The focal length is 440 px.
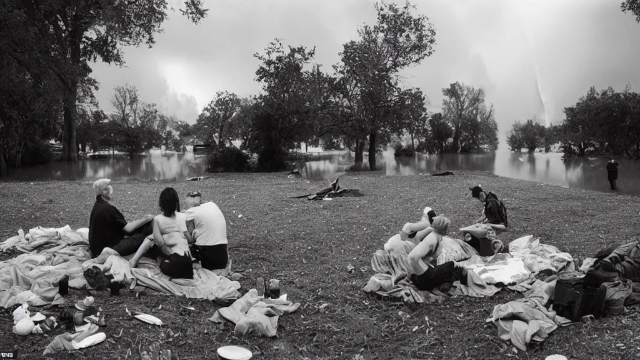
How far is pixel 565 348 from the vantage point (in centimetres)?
475

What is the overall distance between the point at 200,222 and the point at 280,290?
178 cm

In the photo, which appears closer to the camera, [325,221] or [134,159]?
[325,221]

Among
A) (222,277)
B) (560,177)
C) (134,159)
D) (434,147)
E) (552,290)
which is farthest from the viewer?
(434,147)

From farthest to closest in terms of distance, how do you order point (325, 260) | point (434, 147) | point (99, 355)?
1. point (434, 147)
2. point (325, 260)
3. point (99, 355)

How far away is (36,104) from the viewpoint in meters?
25.3

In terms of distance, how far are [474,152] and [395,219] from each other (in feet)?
219

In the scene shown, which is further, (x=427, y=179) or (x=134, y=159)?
(x=134, y=159)

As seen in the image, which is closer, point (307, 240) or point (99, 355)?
point (99, 355)

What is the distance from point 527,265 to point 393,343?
3607mm

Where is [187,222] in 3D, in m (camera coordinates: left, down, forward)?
(2.21, 0.72, 7.34)

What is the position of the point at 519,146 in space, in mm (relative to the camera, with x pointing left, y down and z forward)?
(-34615, -5814, 76250)

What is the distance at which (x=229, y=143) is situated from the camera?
114 feet

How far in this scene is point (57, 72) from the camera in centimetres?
1783

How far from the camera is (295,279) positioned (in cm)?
722

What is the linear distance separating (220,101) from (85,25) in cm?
1106

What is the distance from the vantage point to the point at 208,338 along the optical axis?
504 cm

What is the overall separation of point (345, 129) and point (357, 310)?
27.7 metres

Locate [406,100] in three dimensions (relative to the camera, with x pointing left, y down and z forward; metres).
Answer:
(-6.30, -5.80, 31.94)

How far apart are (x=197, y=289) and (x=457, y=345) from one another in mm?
3652

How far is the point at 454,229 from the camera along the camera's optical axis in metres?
10.9

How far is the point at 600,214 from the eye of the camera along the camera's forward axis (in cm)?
1277

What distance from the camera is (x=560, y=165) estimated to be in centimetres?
4456
